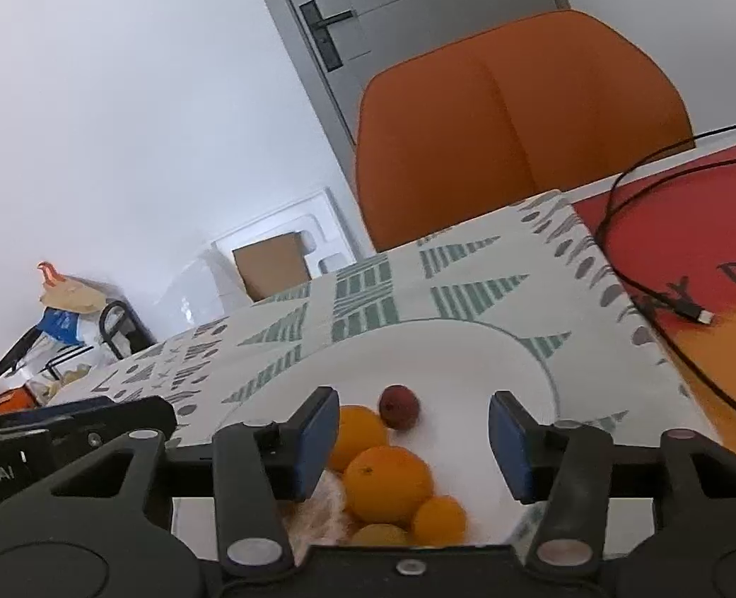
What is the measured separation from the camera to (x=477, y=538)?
0.20 m

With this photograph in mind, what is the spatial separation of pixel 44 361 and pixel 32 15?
1342mm

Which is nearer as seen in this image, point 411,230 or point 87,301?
point 411,230

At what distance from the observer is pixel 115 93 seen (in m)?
1.57

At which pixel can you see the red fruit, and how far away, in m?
[400, 406], 0.282 m

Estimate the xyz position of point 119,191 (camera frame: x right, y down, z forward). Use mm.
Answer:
(-907, -377, 1737)

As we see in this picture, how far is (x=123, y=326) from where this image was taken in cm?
187.9

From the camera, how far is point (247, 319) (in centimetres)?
53.7

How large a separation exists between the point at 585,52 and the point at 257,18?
46.31 inches

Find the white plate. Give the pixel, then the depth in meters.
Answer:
(510, 366), 0.257 meters

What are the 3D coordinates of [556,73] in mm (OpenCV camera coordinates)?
(262, -318, 663)

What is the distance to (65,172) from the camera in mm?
1704

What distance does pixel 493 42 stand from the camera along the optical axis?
697mm

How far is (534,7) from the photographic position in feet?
4.60

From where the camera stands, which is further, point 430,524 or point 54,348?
point 54,348

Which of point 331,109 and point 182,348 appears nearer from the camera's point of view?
point 182,348

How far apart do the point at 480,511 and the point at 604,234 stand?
0.890ft

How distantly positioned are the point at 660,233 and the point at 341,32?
1.39 meters

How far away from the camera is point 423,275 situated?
1.460ft
